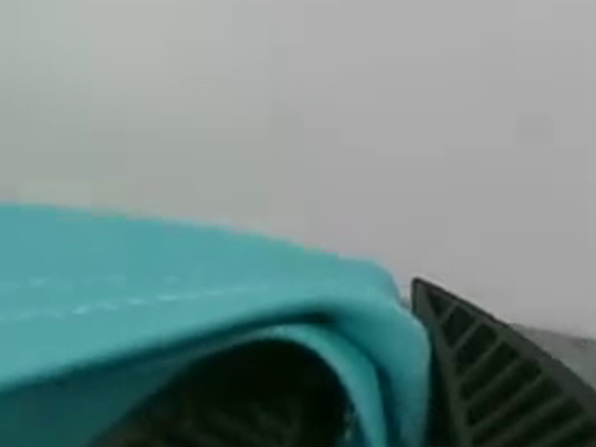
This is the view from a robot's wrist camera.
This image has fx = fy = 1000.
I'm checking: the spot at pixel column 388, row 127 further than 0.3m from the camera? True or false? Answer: True.
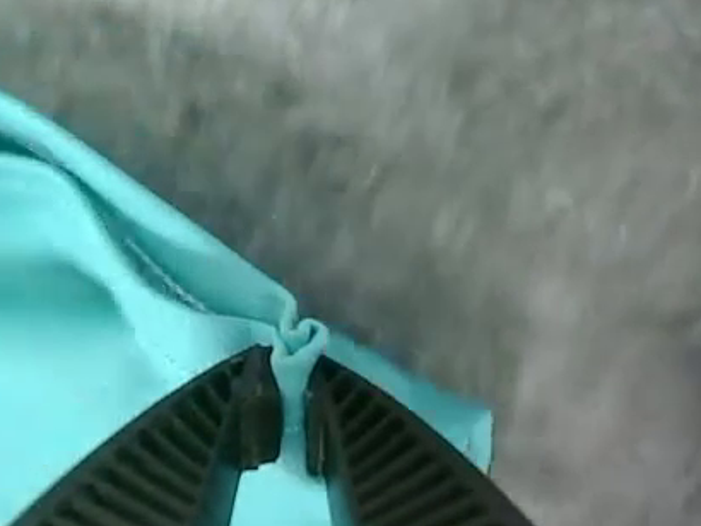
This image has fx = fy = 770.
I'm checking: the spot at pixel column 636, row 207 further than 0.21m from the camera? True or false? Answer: False.
